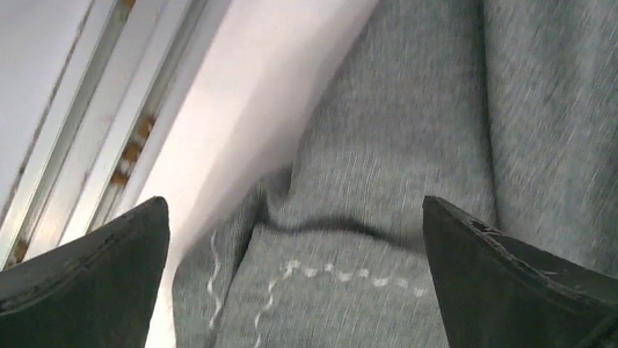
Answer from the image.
What's the forward offset of the grey cloth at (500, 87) from the fingertips along the tool axis? (in m)
0.055 meters.

Should the TCP slide left or right to align with the grey cloth?
Right.

